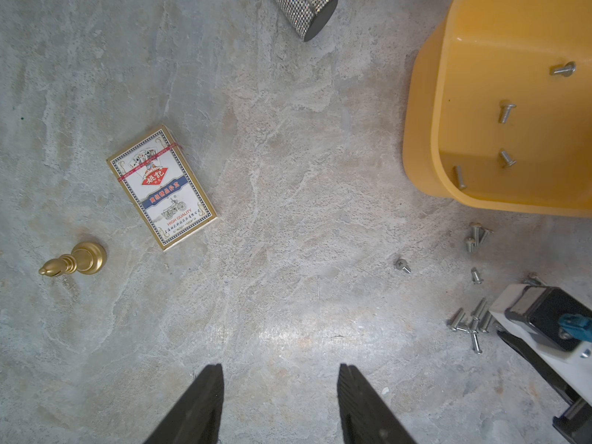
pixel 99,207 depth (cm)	22.3
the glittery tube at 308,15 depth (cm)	20.0
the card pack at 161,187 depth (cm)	21.1
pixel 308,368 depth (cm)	25.9
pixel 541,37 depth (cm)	24.5
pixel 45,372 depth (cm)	22.9
